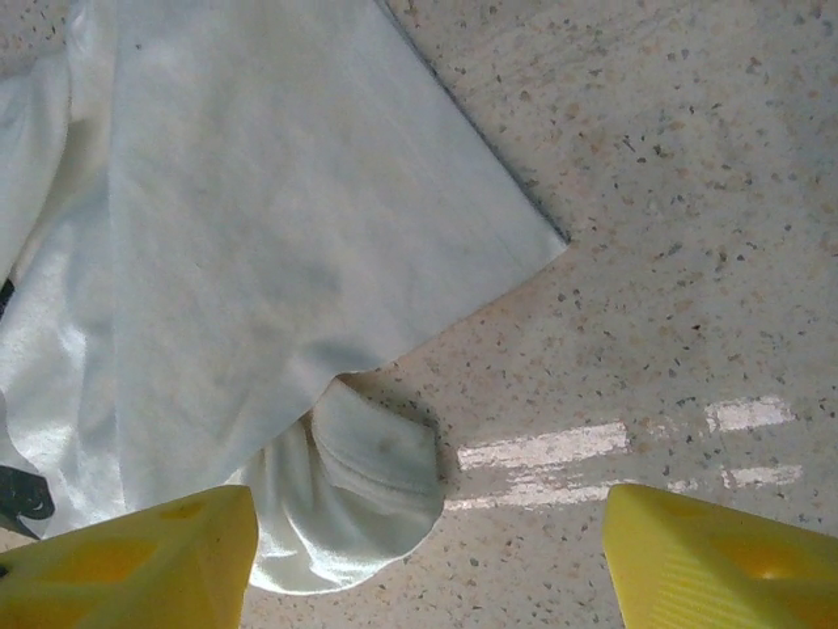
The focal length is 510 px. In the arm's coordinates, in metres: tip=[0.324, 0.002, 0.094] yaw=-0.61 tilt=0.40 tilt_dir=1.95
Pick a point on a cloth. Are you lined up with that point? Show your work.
Cloth: pixel (254, 206)
Going straight down, the gripper lands at: (512, 364)
Gap right in the image ~ -0.096 m
Gap up in the image ~ 0.052 m
Image right, in the arm's axes = (cos(yaw), sin(yaw)) = (cos(-0.61), sin(-0.61)) = (0.820, -0.573)
Image up, in the arm's axes = (-sin(yaw), cos(yaw)) = (0.573, 0.820)
Move = gap right * image right + gap up * image up = -0.096 * (0.820, -0.573) + 0.052 * (0.573, 0.820) = (-0.049, 0.098) m
New position = tip + move = (0.324, 0.002) + (-0.049, 0.098) = (0.275, 0.100) m
Distance to move = sqrt((-0.049)**2 + 0.098**2) = 0.110 m
Lined up (within 0.02 m)? 0.110 >= 0.02, so no
